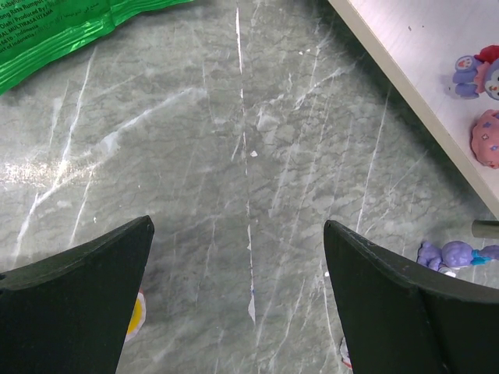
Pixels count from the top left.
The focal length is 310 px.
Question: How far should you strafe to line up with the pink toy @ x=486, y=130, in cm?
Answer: The TCP must translate sideways to align with the pink toy @ x=486, y=130, by 23.7 centimetres right.

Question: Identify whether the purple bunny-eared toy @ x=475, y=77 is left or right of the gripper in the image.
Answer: Aligning the TCP with the purple bunny-eared toy @ x=475, y=77 requires a shift to the right.

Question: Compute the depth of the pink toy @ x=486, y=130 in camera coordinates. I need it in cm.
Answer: Looking through the camera, the pink toy @ x=486, y=130 is about 29.6 centimetres away.

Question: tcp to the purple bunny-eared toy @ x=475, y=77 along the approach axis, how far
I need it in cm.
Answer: Measured along the approach axis, the fingertips are short of the purple bunny-eared toy @ x=475, y=77 by 16.3 centimetres.

